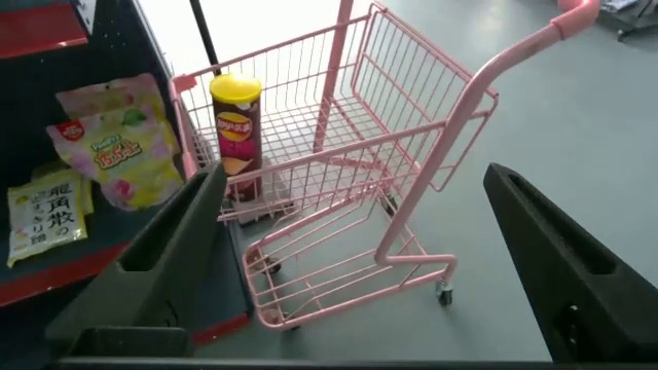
- What distance separates the spot at column 212, row 15 from the camera?
- Close to 2.40m.
- I want the one farther from the camera, the spot at column 600, row 191 or the yellow-lidded can at column 236, row 130.
- The spot at column 600, row 191 is farther.
- What's the depth of the spot at column 326, row 285 in this frame?
- It's about 1.13m away.
